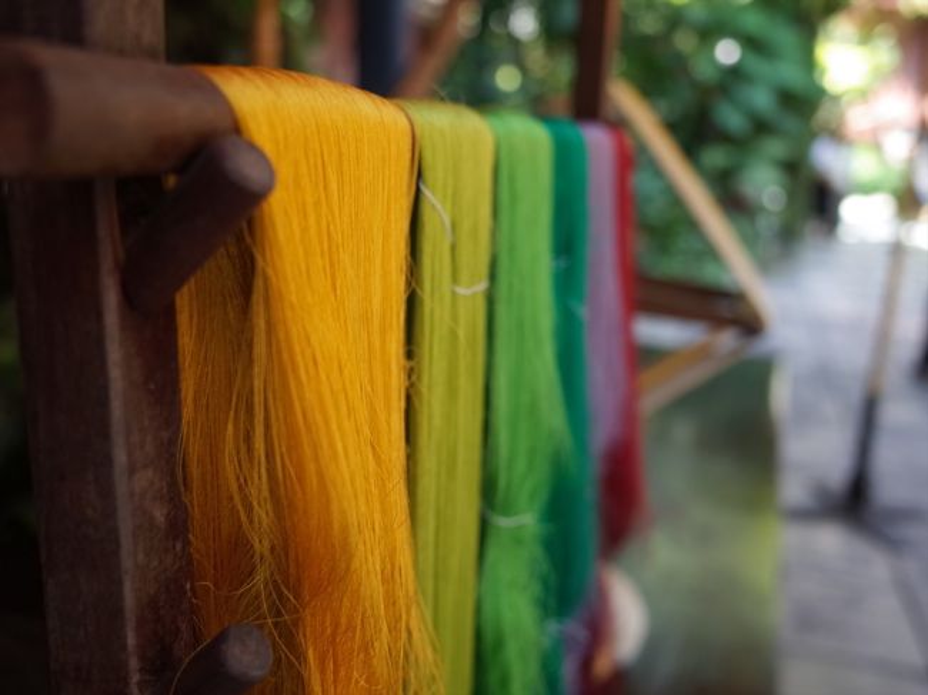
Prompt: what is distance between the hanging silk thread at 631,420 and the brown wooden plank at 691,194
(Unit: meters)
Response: 0.34m

